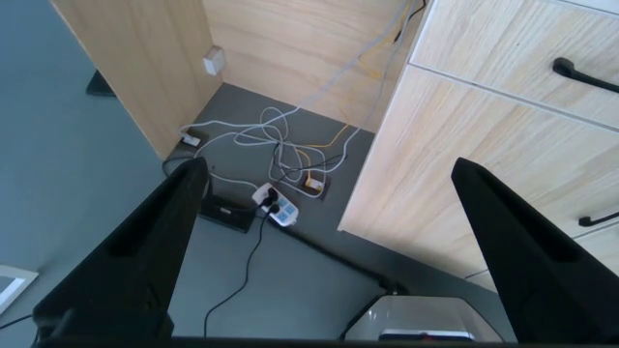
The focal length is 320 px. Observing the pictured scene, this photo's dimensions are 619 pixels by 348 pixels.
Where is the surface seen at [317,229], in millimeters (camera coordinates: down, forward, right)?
(175, 1098, 29)

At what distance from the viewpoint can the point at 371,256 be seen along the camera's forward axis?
1.068m

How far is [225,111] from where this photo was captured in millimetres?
1265

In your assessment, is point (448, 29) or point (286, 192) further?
point (286, 192)

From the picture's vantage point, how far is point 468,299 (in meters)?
1.026

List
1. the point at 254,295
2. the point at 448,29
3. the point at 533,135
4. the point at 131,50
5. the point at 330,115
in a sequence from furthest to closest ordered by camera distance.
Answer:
the point at 330,115 → the point at 254,295 → the point at 131,50 → the point at 533,135 → the point at 448,29

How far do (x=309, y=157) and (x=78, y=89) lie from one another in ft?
3.144

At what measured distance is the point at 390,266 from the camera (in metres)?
1.057

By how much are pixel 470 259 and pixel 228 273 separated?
2.352 feet

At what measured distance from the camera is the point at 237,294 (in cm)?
99.5

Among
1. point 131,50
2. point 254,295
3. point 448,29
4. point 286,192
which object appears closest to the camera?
point 448,29

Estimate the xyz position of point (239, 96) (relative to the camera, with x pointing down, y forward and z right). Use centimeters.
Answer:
(-33.0, 130.0, -28.0)

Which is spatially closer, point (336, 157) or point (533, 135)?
point (533, 135)

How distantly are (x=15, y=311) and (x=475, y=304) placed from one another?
1374 millimetres

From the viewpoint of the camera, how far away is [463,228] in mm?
777

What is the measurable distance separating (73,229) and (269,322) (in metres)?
0.701

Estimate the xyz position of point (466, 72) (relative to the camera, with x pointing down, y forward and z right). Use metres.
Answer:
(-0.143, 0.438, 0.214)

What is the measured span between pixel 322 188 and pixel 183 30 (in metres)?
0.686

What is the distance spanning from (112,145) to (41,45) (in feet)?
2.084

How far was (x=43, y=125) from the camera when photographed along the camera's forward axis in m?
1.205

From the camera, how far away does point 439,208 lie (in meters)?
0.740

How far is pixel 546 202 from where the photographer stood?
595mm

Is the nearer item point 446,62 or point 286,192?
point 446,62
